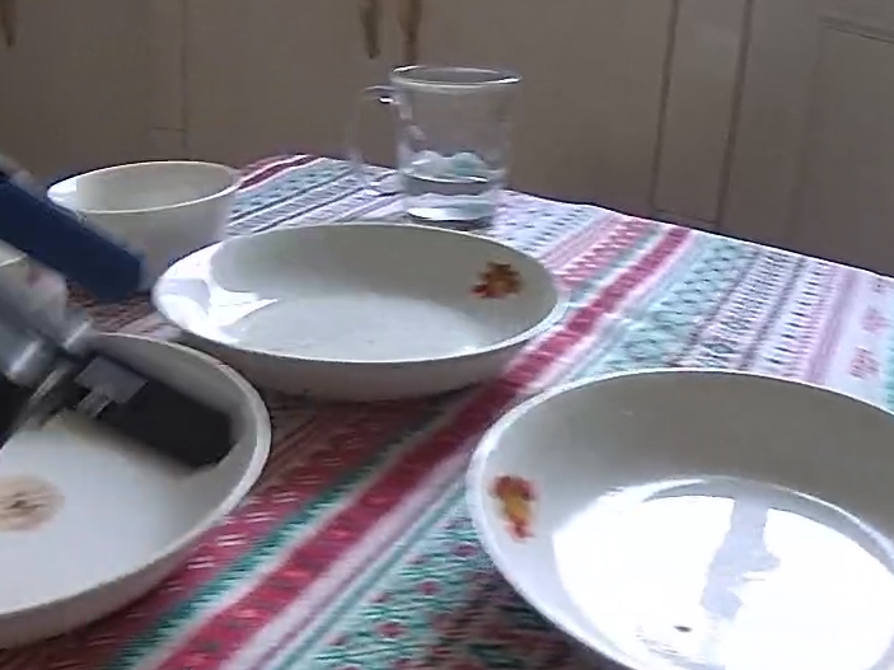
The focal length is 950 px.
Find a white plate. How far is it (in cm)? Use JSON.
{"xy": [736, 535], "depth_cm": 29.4}
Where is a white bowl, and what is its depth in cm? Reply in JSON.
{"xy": [335, 310], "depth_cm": 46.1}
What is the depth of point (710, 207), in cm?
106.8
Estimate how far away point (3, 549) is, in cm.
28.2
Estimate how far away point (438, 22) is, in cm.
110.8
